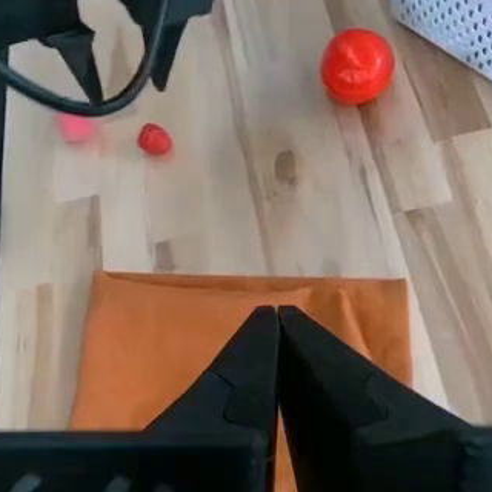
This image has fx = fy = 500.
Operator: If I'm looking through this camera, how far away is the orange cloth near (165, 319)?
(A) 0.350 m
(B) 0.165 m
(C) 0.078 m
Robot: A
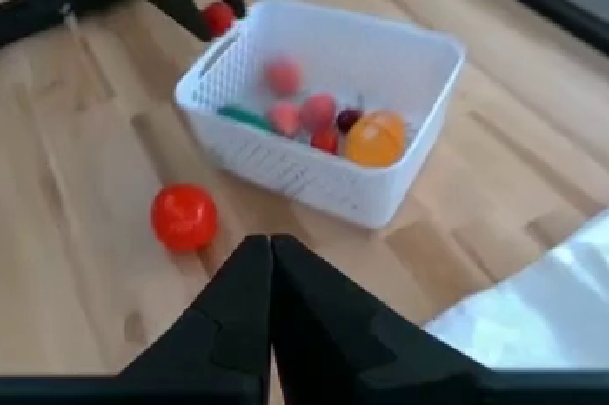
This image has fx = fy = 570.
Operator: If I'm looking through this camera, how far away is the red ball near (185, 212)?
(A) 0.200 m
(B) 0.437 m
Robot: B
